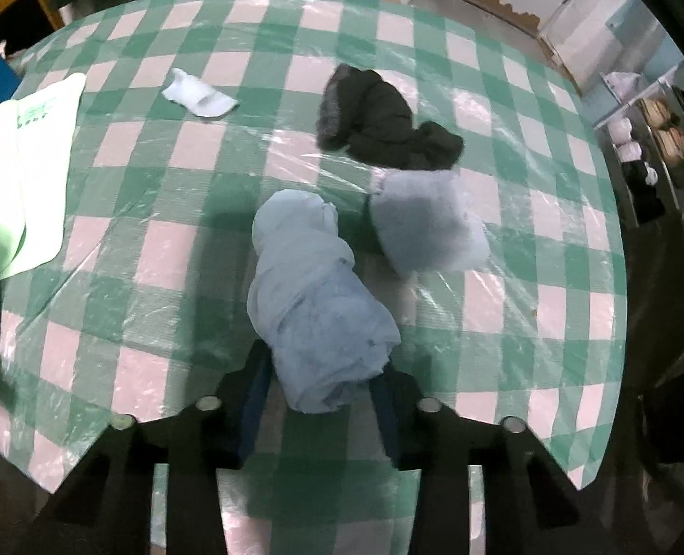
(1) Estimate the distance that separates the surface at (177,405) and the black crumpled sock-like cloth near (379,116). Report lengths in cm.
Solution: approx. 17.2 cm
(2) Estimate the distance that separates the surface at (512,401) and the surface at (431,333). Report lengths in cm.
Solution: approx. 7.5 cm
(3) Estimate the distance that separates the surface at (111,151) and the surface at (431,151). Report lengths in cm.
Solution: approx. 19.5 cm
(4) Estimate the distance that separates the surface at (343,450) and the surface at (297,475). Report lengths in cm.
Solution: approx. 2.5 cm
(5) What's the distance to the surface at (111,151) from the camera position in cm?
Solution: approx. 13.1 cm
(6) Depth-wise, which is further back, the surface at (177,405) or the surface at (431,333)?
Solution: the surface at (431,333)
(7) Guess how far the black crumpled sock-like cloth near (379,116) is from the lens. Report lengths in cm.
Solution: approx. 13.0 cm
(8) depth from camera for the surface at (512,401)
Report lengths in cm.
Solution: approx. 14.7 cm
